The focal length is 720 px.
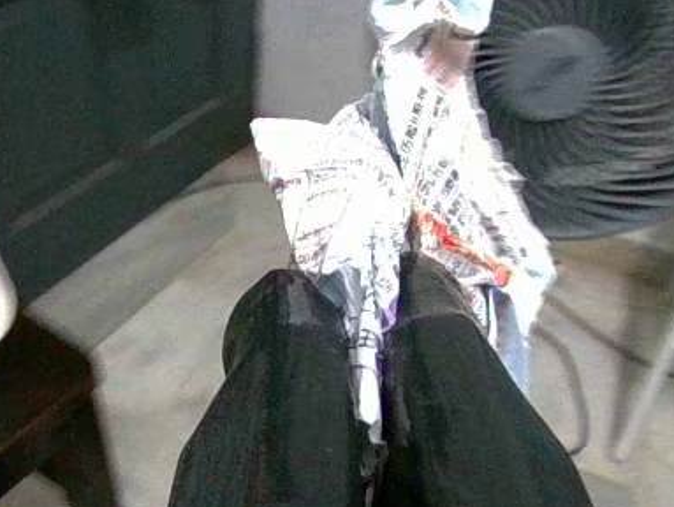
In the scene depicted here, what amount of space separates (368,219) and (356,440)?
0.04m

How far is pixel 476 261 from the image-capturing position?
0.367ft

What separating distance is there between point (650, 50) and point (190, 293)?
0.90 meters

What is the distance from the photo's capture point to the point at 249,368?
7.2 centimetres

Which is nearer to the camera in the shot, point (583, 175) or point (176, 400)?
point (583, 175)

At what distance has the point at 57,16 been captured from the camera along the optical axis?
1.00 metres

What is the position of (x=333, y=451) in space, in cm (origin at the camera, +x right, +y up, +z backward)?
(0.0, -1.7, -6.3)

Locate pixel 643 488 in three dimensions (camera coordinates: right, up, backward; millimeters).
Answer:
(407, -315, -989)

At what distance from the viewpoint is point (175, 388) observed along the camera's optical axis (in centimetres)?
105.8

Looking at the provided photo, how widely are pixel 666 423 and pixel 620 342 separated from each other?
161mm

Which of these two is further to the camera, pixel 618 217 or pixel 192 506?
pixel 618 217

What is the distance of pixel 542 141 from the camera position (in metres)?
0.51

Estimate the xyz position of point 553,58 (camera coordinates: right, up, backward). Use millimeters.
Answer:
(141, 128, -480)

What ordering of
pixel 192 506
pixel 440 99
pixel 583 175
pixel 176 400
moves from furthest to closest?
1. pixel 176 400
2. pixel 583 175
3. pixel 440 99
4. pixel 192 506

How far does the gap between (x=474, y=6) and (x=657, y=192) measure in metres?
0.43

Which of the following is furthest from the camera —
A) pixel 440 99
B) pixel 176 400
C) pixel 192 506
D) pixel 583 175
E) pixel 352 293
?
pixel 176 400

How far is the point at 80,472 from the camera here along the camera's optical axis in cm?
60.9

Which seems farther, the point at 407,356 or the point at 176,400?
the point at 176,400

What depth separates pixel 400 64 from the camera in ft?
0.36

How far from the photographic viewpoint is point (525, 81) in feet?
1.62

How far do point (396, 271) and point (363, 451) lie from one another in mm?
25

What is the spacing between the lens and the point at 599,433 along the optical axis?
105.1 cm
